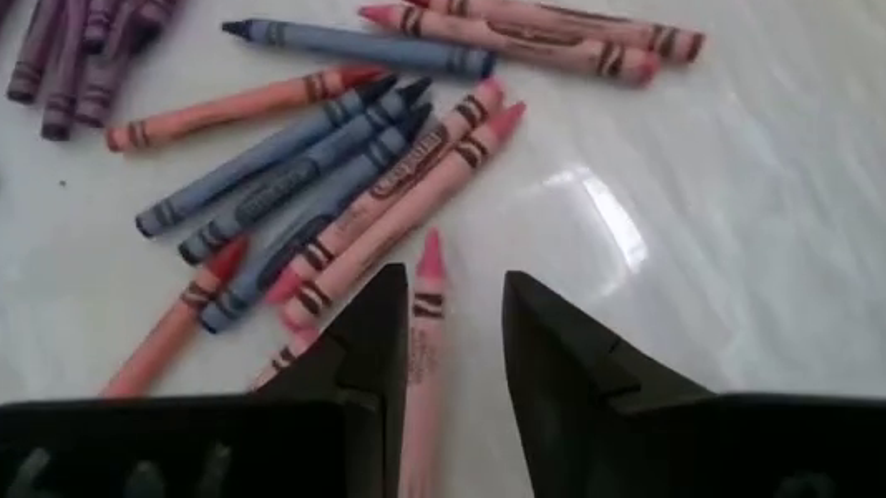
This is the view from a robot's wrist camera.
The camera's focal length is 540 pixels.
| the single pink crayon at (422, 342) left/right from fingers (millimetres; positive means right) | -7 |
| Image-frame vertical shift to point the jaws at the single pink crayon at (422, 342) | down |
